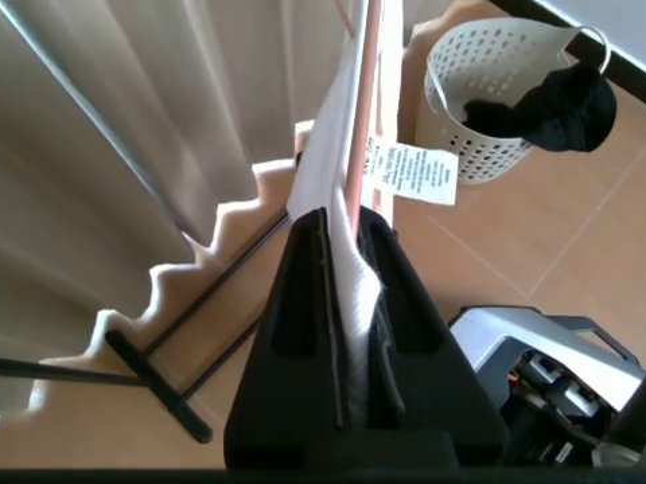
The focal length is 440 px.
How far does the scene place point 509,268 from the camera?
1.311m

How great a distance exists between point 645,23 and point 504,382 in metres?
1.207

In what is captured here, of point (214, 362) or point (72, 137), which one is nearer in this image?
point (72, 137)

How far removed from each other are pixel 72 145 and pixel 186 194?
36.8cm

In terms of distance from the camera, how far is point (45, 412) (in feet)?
3.779

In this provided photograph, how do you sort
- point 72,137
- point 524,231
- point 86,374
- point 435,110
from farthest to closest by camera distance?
1. point 524,231
2. point 435,110
3. point 86,374
4. point 72,137

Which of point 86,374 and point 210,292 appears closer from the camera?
point 86,374

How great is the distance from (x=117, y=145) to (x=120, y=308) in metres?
0.529

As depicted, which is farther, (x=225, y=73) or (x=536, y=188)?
(x=536, y=188)

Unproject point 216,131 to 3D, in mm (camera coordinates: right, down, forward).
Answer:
(-229, -237, 926)

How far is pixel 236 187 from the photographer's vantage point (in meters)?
1.227

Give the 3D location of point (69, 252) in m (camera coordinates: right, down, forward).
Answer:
(-0.479, 0.019, 0.806)

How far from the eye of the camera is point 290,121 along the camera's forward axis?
46.38 inches

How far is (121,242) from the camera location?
1004 mm

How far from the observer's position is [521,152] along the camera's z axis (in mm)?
1150

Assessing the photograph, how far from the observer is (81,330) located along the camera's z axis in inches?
44.46

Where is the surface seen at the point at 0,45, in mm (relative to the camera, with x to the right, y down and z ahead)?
(-359, -220, 469)

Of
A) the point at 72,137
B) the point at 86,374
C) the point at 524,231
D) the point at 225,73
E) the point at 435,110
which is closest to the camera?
the point at 72,137

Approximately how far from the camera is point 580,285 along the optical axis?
1296 mm

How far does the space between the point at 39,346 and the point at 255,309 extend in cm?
53.3

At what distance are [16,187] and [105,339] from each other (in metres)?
0.681

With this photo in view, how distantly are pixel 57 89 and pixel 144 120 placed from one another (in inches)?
7.32

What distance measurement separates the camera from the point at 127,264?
1.072 m
